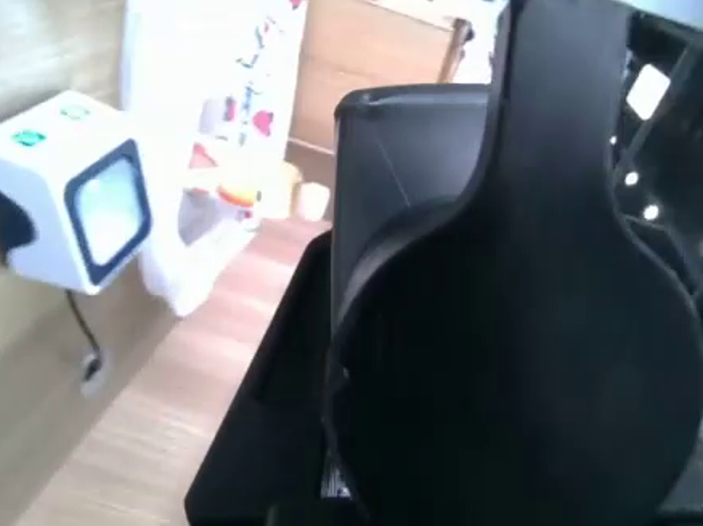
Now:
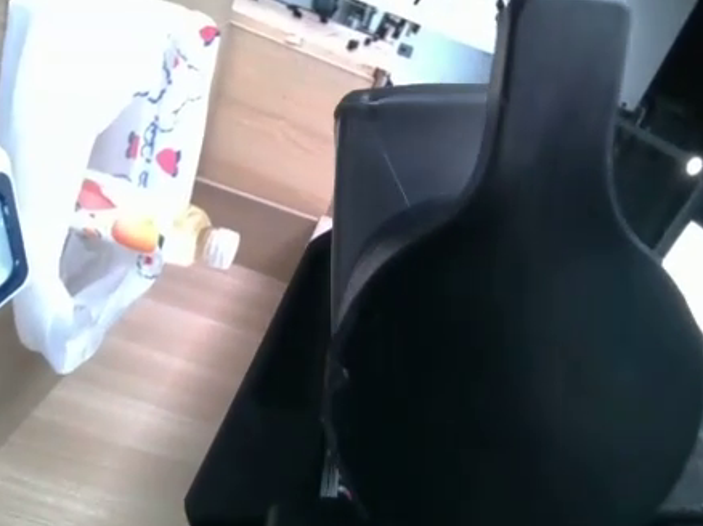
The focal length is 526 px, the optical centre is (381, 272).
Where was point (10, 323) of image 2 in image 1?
[138, 272]
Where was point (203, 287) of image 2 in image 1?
[297, 240]
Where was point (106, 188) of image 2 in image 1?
[210, 149]
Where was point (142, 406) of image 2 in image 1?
[243, 348]
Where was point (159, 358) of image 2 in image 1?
[258, 306]
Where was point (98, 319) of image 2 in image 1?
[207, 269]
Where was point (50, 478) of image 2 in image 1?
[174, 406]
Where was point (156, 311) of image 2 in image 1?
[256, 263]
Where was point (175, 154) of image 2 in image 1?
[268, 116]
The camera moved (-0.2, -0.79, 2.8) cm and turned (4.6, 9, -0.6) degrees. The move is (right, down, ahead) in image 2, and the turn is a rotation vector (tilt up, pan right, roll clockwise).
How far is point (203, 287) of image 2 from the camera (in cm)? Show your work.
In image 1: (297, 240)
Lens distortion: small
With the camera's turn undone = (297, 240) rotated by (-4.6, -9, 0.6) degrees = (210, 281)
Disparity in x = 210 - 203 = 7 px, too small to triangulate
Estimated depth ≈ 89.1 cm
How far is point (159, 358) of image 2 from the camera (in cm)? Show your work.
In image 1: (258, 306)
Lens distortion: small
With the camera's turn undone = (258, 306) rotated by (-4.6, -9, 0.6) degrees = (165, 350)
Disparity in y = 350 - 358 = -8 px, too small to triangulate
Estimated depth ≈ 72.4 cm
